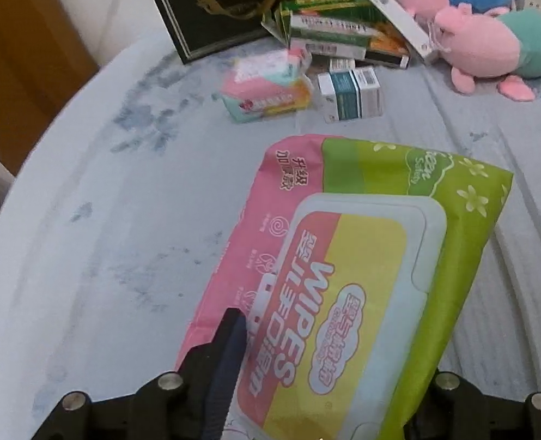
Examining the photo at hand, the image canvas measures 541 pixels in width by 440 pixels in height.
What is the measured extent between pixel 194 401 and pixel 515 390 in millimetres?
208

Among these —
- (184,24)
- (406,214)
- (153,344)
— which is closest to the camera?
(406,214)

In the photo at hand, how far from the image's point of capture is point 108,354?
0.25m

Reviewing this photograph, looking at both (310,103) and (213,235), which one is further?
(310,103)

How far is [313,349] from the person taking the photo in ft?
0.32

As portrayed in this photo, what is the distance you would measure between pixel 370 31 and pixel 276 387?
0.40 meters

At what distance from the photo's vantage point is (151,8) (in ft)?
1.87

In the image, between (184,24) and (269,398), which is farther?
(184,24)

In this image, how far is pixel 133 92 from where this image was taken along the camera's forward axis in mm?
471

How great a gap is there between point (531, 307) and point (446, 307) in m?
0.18

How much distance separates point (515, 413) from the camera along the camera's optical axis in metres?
0.06

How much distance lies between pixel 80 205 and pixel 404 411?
1.299 ft

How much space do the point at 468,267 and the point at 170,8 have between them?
482 mm

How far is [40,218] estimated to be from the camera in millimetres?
373

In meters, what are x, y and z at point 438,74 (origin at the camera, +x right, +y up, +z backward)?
(0.193, 0.173, -0.331)

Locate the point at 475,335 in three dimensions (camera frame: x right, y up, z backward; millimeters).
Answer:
(137, -78, -185)

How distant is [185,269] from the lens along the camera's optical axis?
0.27 meters

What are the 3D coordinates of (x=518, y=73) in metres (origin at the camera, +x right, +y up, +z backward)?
(0.285, 0.178, -0.287)

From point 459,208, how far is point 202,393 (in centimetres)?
8.9

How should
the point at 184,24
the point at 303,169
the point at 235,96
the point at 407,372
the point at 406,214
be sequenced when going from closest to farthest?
1. the point at 407,372
2. the point at 406,214
3. the point at 303,169
4. the point at 235,96
5. the point at 184,24

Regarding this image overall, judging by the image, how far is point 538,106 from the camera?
274mm

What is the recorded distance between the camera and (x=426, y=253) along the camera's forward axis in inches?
3.43

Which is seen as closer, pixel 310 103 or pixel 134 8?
pixel 310 103
